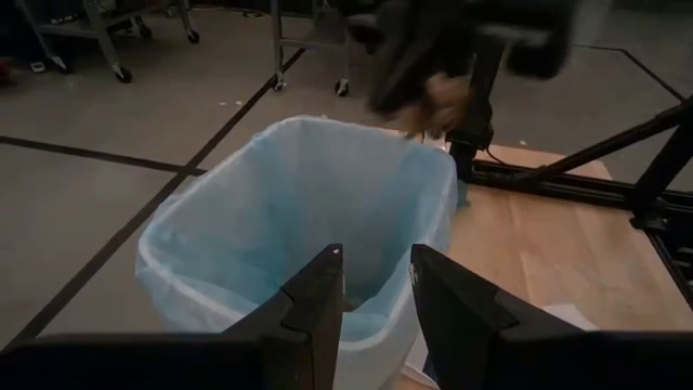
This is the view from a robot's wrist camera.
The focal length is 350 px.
Question: pointing at the brown crumpled scrap at column 435, row 95: required horizontal and vertical move
Answer: Right by 56 millimetres, up by 38 millimetres

